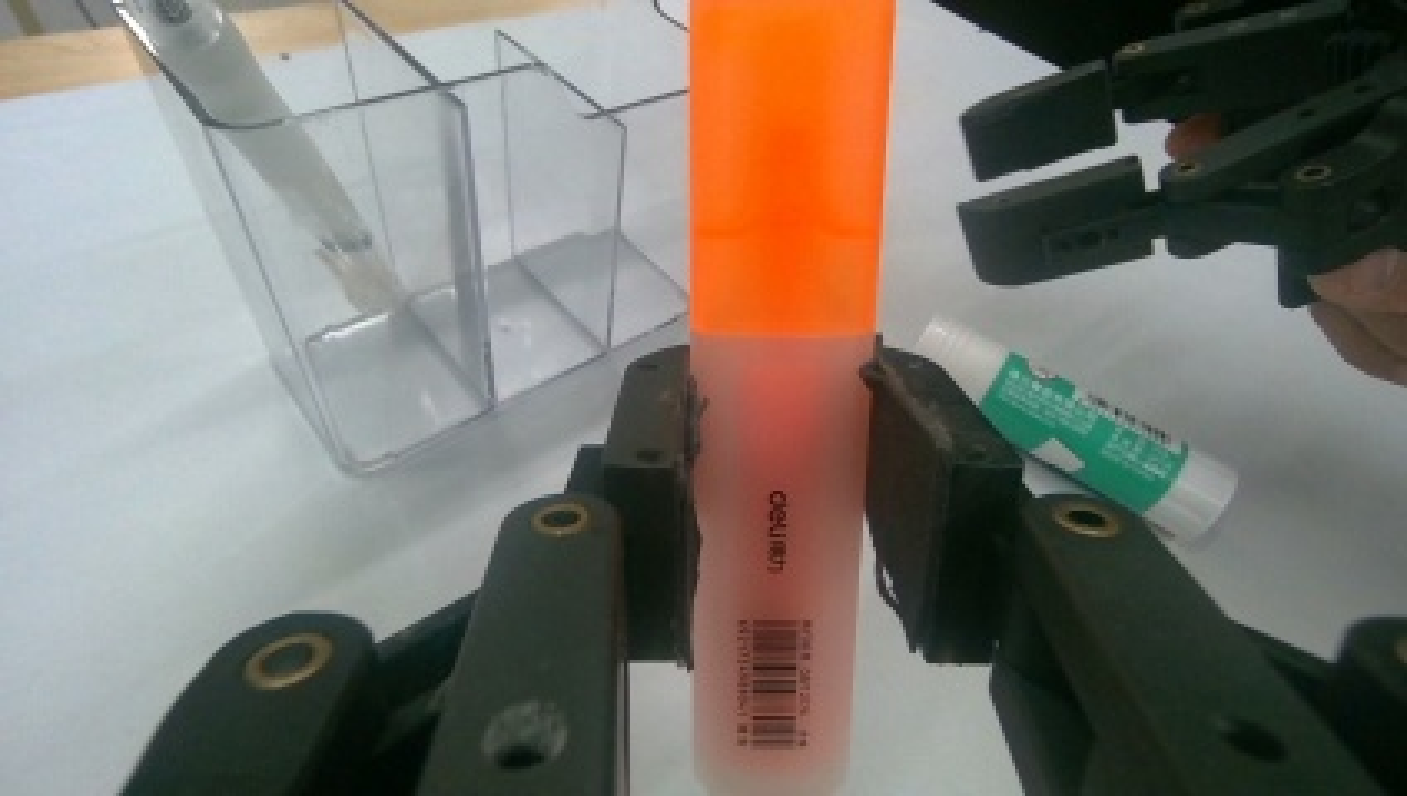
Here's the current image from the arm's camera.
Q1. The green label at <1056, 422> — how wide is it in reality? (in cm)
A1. 2.3 cm

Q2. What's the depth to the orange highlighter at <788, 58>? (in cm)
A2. 8.1 cm

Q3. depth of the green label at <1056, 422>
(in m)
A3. 0.212 m

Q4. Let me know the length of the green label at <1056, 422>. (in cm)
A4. 5.6 cm

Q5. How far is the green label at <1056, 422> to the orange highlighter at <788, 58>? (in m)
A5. 0.169 m

